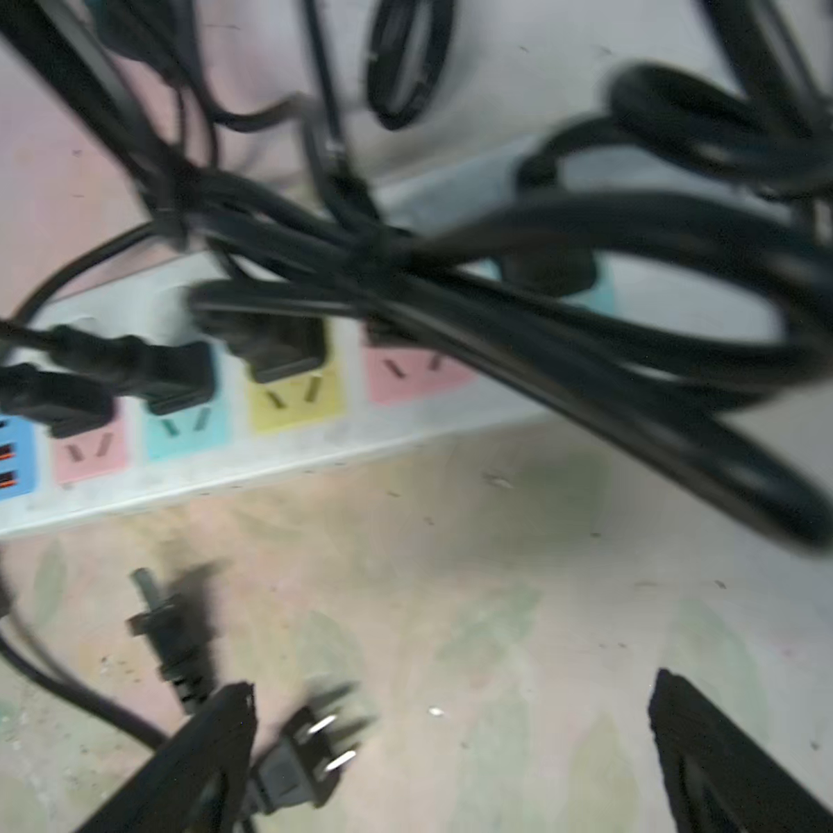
(1) Using the camera on the wrist, should the hand be nudged up or down to point right at the strip near (287,455)?
Solution: up
(2) How much left-right adjustment before the fingers are lined up with the strip near (287,455)? Use centimeters. Round it.
Solution: left 5 centimeters
(3) How far forward must the end effector still travel before its fingertips draw level with the strip near (287,455)? Use centimeters. Round it.
Solution: 7 centimeters
